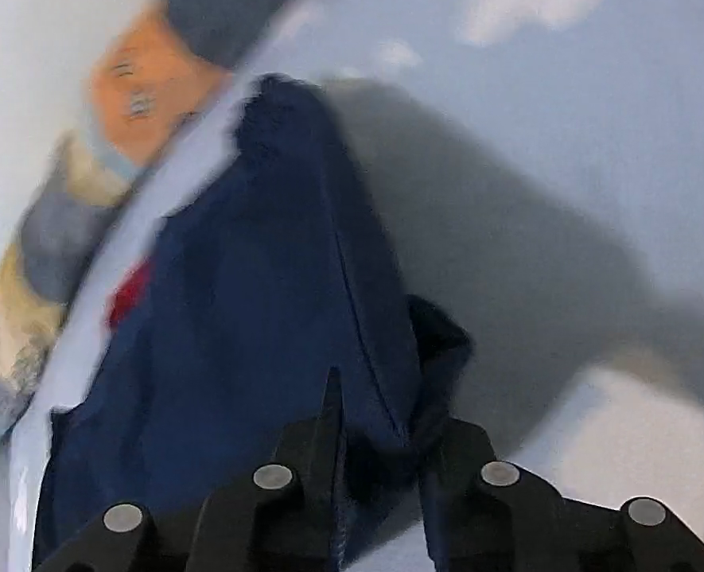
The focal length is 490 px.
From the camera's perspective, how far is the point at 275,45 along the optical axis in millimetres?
461

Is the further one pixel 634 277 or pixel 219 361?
pixel 219 361

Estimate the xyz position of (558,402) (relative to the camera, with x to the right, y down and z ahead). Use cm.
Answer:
(7.4, 4.3, 16.3)

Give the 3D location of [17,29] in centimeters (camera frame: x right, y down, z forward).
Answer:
(-74.6, -54.6, 78.0)

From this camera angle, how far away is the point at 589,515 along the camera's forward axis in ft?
0.232

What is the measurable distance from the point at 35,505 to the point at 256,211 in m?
0.746

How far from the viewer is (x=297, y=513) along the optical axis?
79 millimetres

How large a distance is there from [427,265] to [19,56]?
1.105 m

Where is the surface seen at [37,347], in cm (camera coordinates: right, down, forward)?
(-56.9, 12.0, 75.5)

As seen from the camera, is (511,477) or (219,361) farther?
(219,361)

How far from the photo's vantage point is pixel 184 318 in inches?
12.49

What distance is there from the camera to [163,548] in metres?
0.069

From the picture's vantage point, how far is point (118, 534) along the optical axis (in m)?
0.065

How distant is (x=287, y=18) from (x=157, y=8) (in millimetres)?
178

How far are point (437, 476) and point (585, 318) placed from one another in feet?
0.346

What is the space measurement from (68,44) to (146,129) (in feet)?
1.971

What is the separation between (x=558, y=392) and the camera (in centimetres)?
16.4

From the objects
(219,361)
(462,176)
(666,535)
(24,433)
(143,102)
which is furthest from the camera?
(24,433)

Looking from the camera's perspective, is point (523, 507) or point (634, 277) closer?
point (523, 507)

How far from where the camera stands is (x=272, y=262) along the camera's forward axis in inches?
10.65

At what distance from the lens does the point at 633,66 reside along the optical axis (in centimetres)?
17.1

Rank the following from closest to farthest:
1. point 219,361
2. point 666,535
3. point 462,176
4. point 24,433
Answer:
point 666,535
point 462,176
point 219,361
point 24,433

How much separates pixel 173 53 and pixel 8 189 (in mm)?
882
